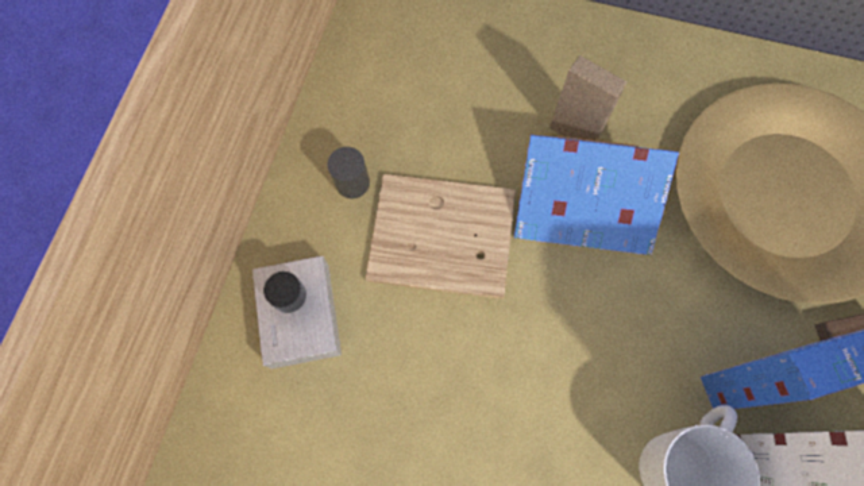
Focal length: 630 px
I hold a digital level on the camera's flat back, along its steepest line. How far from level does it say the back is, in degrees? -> 18°
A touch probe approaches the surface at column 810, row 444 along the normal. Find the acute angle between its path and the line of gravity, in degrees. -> 90°
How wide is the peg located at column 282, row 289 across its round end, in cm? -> 4 cm
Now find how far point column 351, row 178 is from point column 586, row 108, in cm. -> 25 cm
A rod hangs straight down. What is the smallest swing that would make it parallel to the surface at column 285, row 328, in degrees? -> 90°
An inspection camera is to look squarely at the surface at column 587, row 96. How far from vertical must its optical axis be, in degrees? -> 90°
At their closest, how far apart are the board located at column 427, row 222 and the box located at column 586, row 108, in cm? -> 9 cm
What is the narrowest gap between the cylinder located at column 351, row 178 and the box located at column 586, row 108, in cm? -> 21 cm
